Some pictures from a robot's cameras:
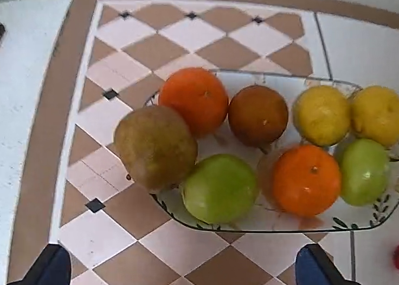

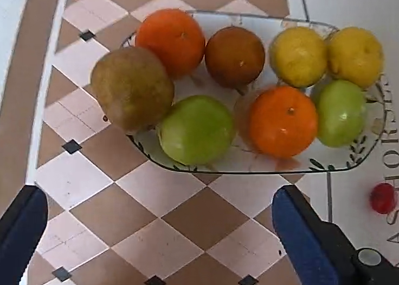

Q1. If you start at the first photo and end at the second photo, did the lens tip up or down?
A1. Down

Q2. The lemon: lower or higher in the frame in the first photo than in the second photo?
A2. Lower

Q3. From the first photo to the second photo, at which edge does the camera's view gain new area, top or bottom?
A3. Bottom

